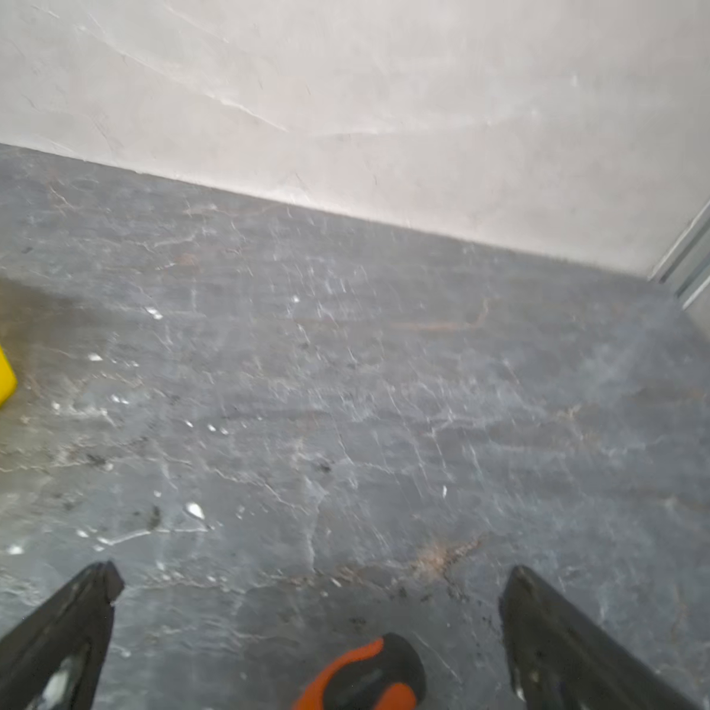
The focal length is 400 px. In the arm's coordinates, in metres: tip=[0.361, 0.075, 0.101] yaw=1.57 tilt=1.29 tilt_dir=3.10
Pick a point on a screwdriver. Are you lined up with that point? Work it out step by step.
Screwdriver: at (359, 676)
Going straight down, the gripper lands at: (278, 671)
Error right in the image ≈ 0.026 m
Error up in the image ≈ -0.006 m
Image right, in the arm's axes = (cos(yaw), sin(yaw)) = (cos(1.57), sin(1.57)) = (0.001, 1.000)
Image up, in the arm's axes = (-sin(yaw), cos(yaw)) = (-1.000, 0.001)
Move = error right * image right + error up * image up = 0.026 * (0.001, 1.000) + (-0.006) * (-1.000, 0.001) = (0.006, 0.026) m
Target = tip + move = (0.361, 0.075) + (0.006, 0.026) = (0.367, 0.101) m
Length of the move = sqrt(0.006^2 + 0.026^2) = 0.027 m
Lined up (within 0.02 m)? 0.027 >= 0.02, so no
